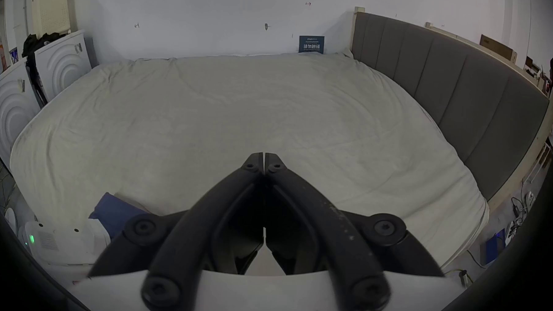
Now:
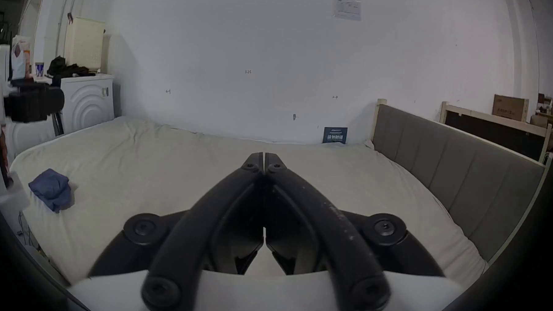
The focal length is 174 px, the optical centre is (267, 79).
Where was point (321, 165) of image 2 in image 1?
[295, 70]
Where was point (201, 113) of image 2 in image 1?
[171, 38]
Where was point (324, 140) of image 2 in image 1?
[300, 50]
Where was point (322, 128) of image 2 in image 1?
[296, 36]
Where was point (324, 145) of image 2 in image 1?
[301, 55]
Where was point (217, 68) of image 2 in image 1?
out of view
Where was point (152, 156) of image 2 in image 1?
[124, 88]
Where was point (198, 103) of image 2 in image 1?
[167, 29]
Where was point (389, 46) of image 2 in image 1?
out of view
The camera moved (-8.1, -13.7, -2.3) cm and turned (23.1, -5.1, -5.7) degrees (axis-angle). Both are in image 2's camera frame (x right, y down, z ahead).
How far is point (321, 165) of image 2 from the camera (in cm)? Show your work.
Match in image 1: (295, 70)
Lens distortion: too large to triangulate
Depth by eye ≈ 79.5 cm
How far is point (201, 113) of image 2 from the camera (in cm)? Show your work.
Match in image 1: (171, 38)
Lens distortion: too large to triangulate
Depth by eye ≈ 121.1 cm
